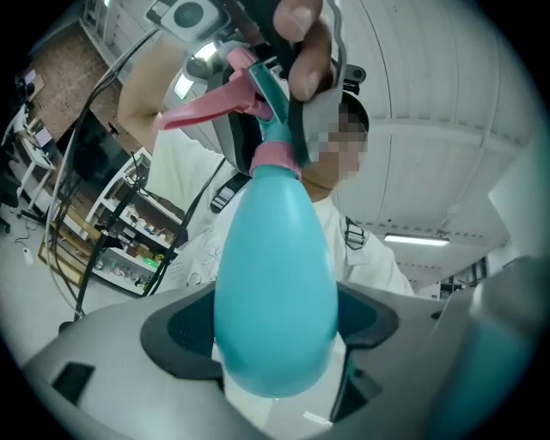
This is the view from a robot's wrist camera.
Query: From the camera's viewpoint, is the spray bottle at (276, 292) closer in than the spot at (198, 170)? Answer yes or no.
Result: yes
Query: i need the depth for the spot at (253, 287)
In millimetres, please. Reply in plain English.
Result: From the lens, the spot at (253, 287) is about 47 mm away.
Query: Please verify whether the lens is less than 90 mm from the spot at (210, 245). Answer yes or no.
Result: no
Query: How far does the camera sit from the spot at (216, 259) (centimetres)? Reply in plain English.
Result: The depth of the spot at (216, 259) is 20.3 cm.
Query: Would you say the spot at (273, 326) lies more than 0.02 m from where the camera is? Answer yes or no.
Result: yes
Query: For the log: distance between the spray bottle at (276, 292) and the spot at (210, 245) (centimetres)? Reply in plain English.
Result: The distance of the spray bottle at (276, 292) from the spot at (210, 245) is about 20.2 cm.
